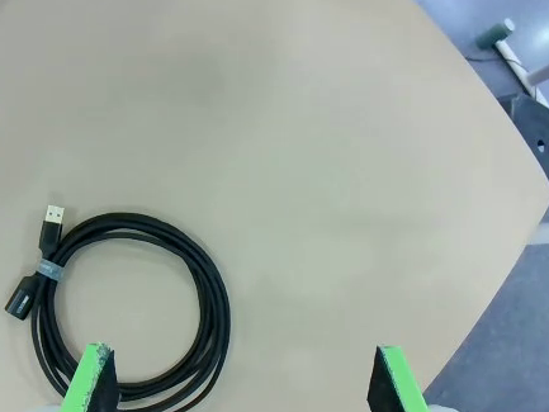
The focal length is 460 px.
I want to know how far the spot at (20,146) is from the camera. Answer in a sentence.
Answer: Along the camera's viewing axis, the spot at (20,146) is 324mm out.
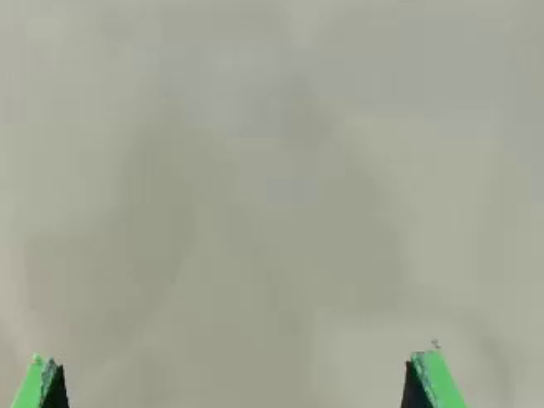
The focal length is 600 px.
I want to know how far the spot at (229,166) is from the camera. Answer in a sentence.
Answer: Along the camera's viewing axis, the spot at (229,166) is 250mm out.
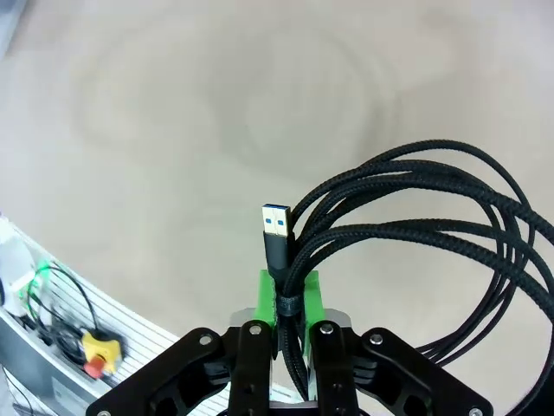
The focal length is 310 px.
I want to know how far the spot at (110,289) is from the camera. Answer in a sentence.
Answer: Along the camera's viewing axis, the spot at (110,289) is 371mm out.
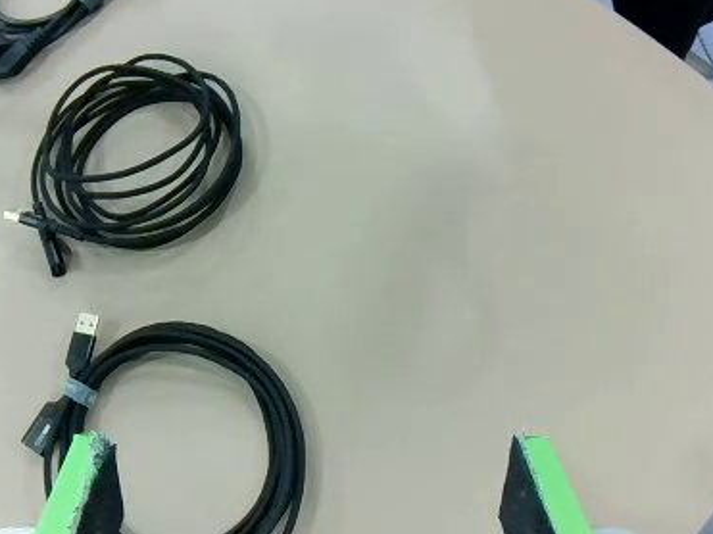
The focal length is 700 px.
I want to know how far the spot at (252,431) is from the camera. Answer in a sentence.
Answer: Along the camera's viewing axis, the spot at (252,431) is 380mm out.
